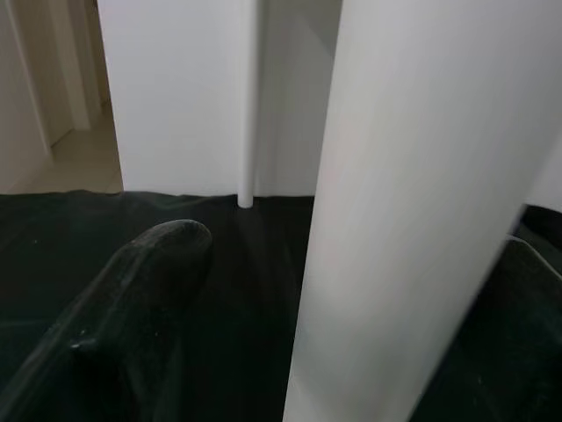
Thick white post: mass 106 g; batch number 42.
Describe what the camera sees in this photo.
A thick white cylindrical post crosses the view close to the camera, with a thinner white rod standing upright behind it against a white panel. Dark material covers the surface below, and a dark rounded finger-like part reaches in from the lower left. A pale doorway or passage can be seen at the upper left.

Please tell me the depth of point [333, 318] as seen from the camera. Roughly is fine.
7 cm

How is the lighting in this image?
The lighting is dim and soft, so the dark areas show little detail.

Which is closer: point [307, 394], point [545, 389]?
point [545, 389]

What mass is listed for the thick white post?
106 g

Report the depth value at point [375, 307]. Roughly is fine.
7 cm

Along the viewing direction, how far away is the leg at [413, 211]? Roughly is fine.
6 cm

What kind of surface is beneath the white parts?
It is a dark, nearly black covering that looks like a smooth sheet or fabric.

